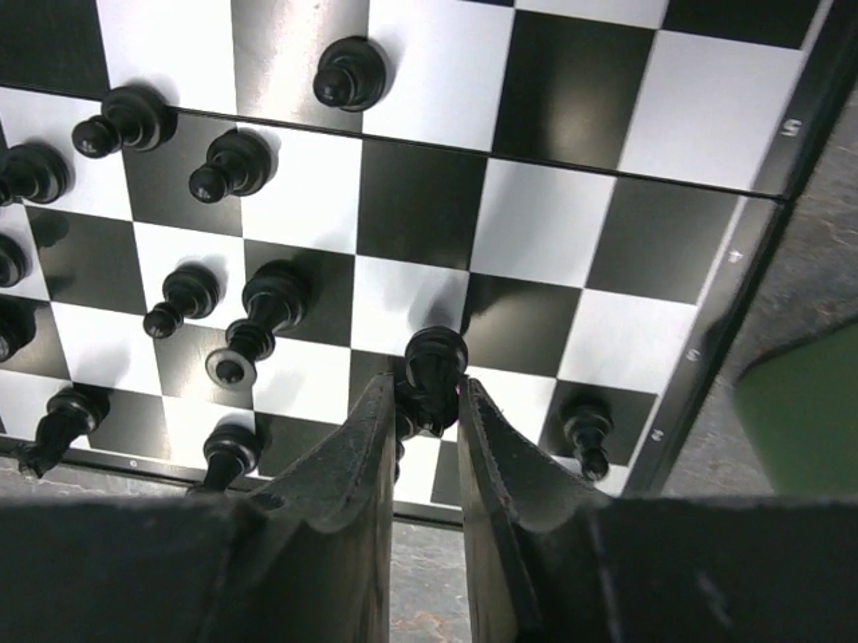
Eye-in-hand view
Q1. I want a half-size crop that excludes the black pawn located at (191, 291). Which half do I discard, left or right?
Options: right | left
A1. left

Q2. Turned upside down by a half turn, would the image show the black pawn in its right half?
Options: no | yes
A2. yes

